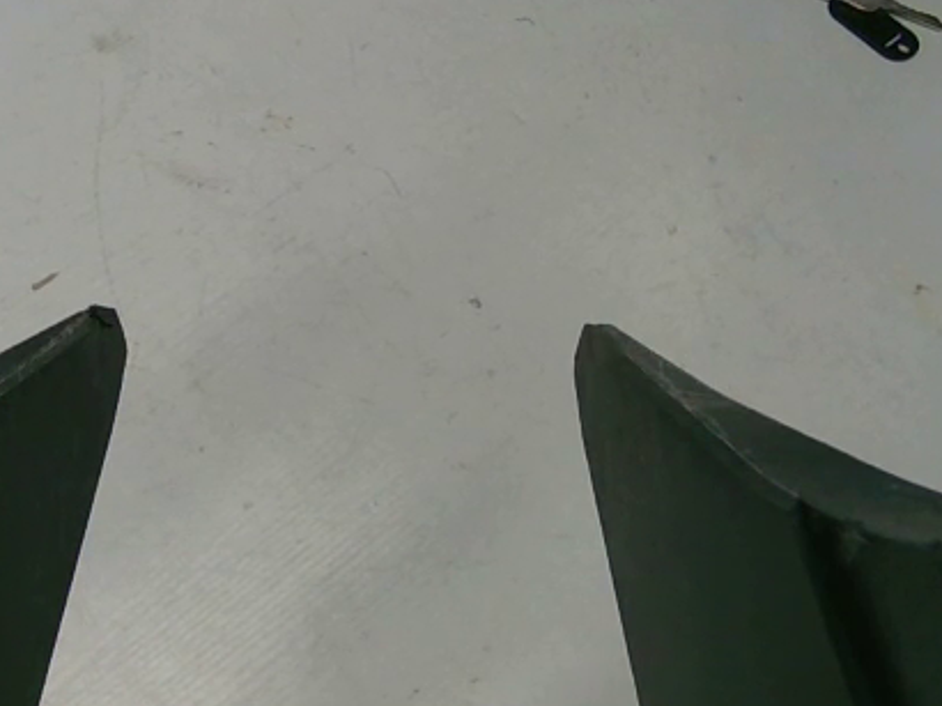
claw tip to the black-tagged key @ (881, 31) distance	40.3 cm
